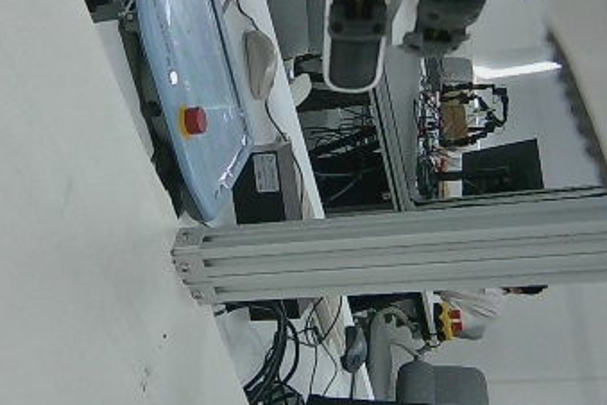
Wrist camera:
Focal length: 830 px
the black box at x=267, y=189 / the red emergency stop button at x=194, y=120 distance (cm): 26
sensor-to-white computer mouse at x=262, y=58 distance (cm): 124
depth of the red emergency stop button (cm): 85
